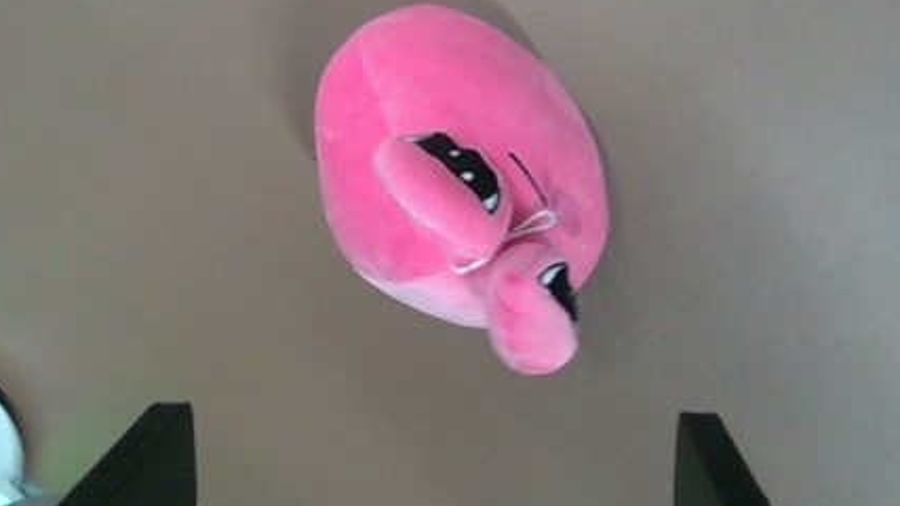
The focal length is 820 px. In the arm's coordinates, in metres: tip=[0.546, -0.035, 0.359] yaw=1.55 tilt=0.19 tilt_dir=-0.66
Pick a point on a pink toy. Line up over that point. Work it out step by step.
Pink toy: pixel (460, 169)
Where the gripper would land: (510, 204)
Gap right in the picture ≈ -0.019 m
Gap up in the picture ≈ 0.015 m
Picture right, in the arm's axes = (cos(yaw), sin(yaw)) = (cos(1.55), sin(1.55)) = (0.021, 1.000)
Picture up, in the arm's axes = (-sin(yaw), cos(yaw)) = (-1.000, 0.021)
Move = gap right × picture right + gap up × picture up = -0.019 × (0.021, 1.000) + 0.015 × (-1.000, 0.021) = (-0.015, -0.019) m
Target = tip + move = (0.546, -0.035) + (-0.015, -0.019) = (0.531, -0.054) m
Distance to move = √((-0.015)² + (-0.019)²) = 0.024 m
Lined up already (within 0.02 m)? 0.024 ≥ 0.02, so no
